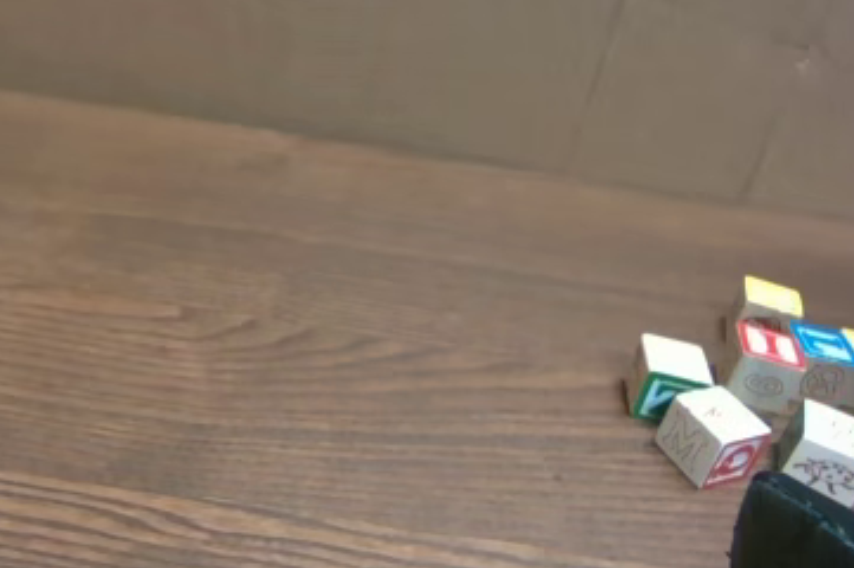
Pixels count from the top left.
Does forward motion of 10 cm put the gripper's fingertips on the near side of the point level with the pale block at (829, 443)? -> yes
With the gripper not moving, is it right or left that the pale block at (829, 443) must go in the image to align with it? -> left
